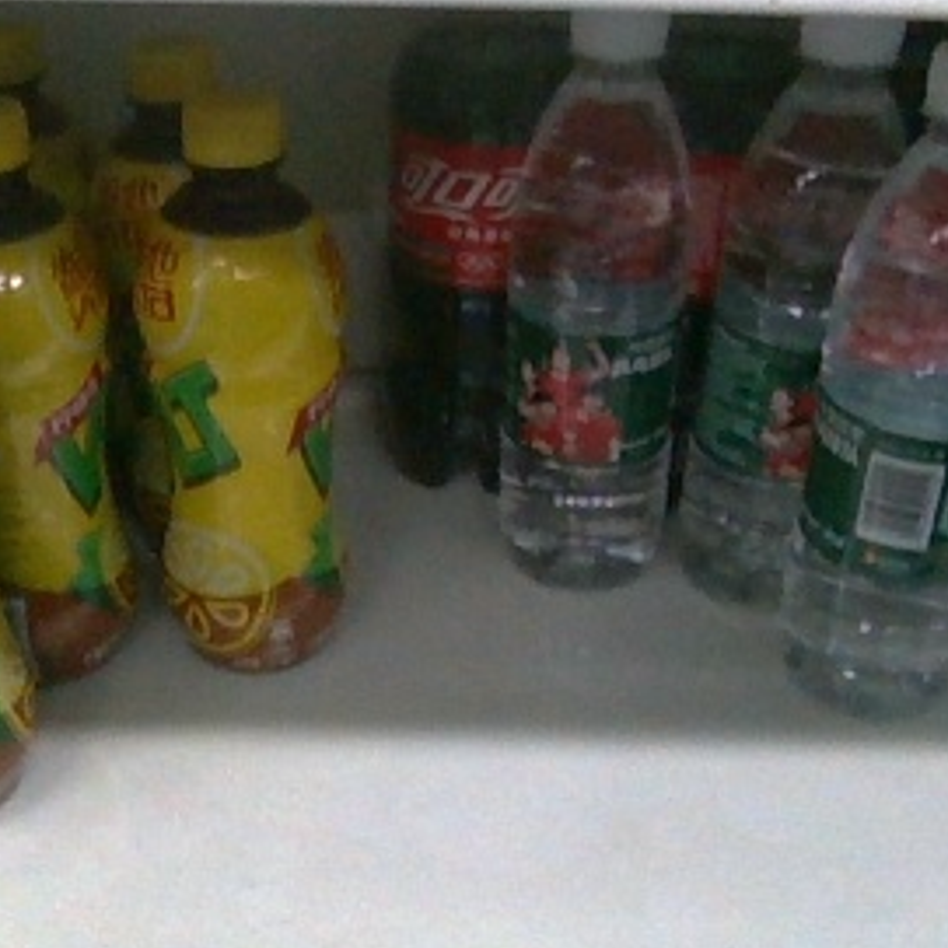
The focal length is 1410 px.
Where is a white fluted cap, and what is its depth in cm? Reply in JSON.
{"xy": [841, 40], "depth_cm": 44.2}
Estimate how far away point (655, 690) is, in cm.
50.1
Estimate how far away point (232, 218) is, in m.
0.42
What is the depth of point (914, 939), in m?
0.41
